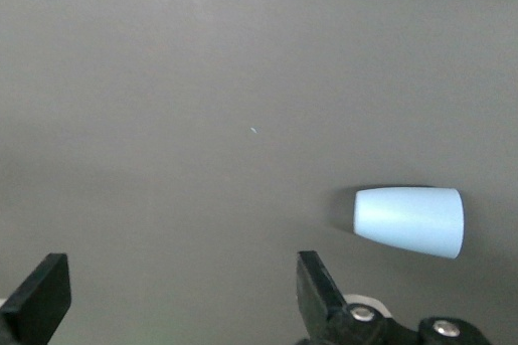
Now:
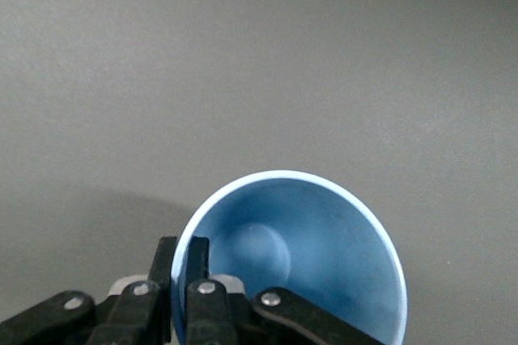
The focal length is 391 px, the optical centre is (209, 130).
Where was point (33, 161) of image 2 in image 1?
[281, 82]
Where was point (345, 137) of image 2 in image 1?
[480, 53]
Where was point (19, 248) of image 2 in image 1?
[277, 130]
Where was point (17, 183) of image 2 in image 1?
[273, 95]
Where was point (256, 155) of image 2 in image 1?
[417, 69]
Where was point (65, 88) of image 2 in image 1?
[295, 38]
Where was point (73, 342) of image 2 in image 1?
on the gripper
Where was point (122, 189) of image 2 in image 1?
[333, 95]
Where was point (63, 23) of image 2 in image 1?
out of view
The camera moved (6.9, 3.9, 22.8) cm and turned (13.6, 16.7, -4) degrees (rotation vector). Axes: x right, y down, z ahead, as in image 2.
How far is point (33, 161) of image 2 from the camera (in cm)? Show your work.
Match in image 1: (281, 82)
Lens distortion: small
With the camera's turn undone = (281, 82) rotated by (-13.6, -16.7, 4) degrees = (165, 177)
Parallax in x = 165 - 33 = 132 px
Pixels from centre = 165 - 209 = -44 px
Depth = (focal length * move right - pixels from centre * move ahead) / parallax = (391 * 6.9 - (-44) * 22.8) / 132 = (2697.9 - (-1003.2)) / 132 = 3701.1 / 132 = 28.0 cm
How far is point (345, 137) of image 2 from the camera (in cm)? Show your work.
Match in image 1: (480, 53)
Lens distortion: small
With the camera's turn undone = (480, 53) rotated by (-13.6, -16.7, 4) degrees = (335, 164)
Parallax in y = 164 - 137 = 27 px
Pixels from centre = 164 - 130 = 34 px
Depth = (focal length * move down - pixels from centre * move ahead) / parallax = (391 * 3.9 - 34 * 22.8) / 27 = (1524.9 - 775.2) / 27 = 749.7 / 27 = 27.8 cm
